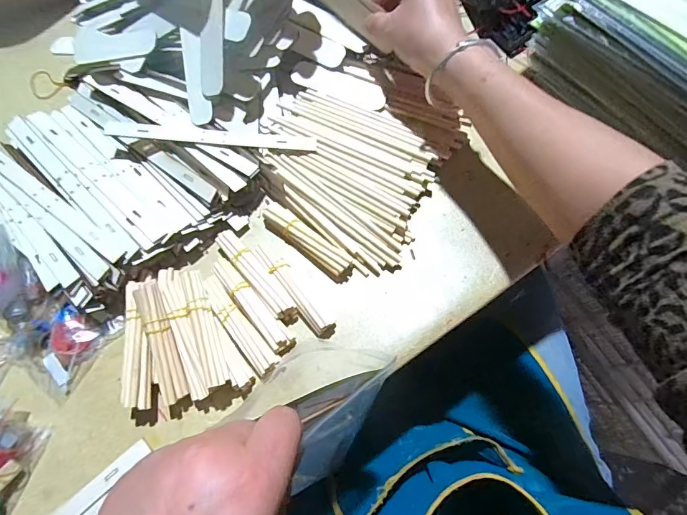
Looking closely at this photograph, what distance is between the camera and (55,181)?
381 mm

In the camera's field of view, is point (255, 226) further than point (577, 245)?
Yes

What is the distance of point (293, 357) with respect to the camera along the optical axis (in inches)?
14.43

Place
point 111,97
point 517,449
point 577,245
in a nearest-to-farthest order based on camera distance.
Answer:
point 577,245 < point 111,97 < point 517,449

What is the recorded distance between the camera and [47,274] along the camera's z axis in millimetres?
355

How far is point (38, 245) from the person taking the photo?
1.193 feet

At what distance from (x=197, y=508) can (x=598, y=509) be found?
0.269m

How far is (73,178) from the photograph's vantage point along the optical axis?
382 mm

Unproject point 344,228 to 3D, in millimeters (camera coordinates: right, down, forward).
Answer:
(1, -28, 397)

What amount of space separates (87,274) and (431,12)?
0.372 metres

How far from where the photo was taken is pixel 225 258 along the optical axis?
0.391 meters

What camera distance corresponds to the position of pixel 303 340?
1.220 ft

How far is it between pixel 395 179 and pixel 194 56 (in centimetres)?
23.2

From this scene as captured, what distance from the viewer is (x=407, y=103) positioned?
0.438m

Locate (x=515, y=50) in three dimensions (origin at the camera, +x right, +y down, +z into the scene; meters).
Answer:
(0.198, -0.238, 0.471)

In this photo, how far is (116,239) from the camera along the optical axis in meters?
0.360

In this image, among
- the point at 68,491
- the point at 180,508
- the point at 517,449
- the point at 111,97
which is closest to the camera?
the point at 180,508

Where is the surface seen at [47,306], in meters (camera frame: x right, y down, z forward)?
(-0.276, 0.045, 0.384)

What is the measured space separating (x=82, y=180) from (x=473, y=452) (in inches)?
18.56

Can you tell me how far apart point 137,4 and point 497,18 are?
1.309 ft

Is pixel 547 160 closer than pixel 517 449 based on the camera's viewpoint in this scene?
Yes

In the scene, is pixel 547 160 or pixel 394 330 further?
pixel 394 330

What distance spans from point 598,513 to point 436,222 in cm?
25.9
